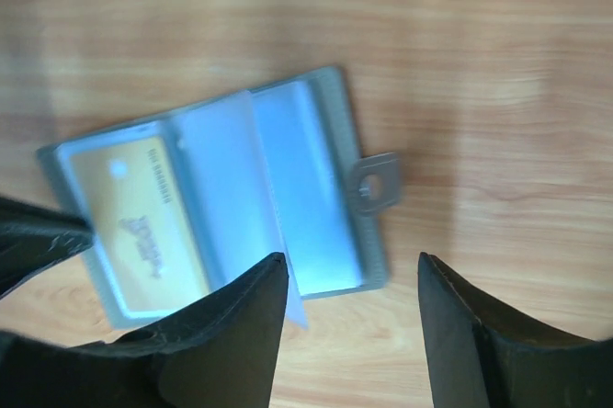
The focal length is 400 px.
- If the gripper pushed the tan credit card @ (124, 175) sideways away from itself, which way would the tan credit card @ (124, 175) slide, right or left, from the camera's view? Answer in JSON.
- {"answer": "left"}
- Trimming one side off the image so that the tan credit card @ (124, 175) is cut out, which side goes, the left or right? Answer in JSON.
- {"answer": "left"}
